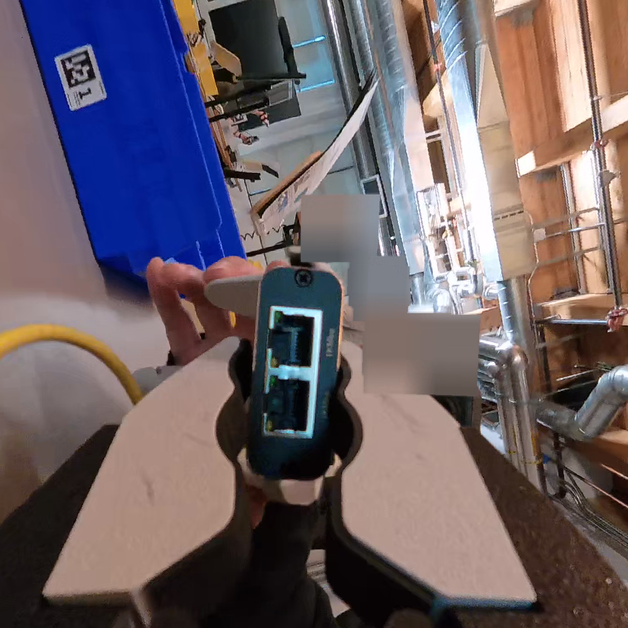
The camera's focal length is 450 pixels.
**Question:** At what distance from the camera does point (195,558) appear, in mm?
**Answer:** About 61 mm

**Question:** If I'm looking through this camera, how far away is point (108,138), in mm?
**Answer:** About 357 mm

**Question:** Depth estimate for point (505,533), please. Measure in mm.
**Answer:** About 68 mm

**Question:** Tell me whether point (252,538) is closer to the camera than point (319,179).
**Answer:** Yes

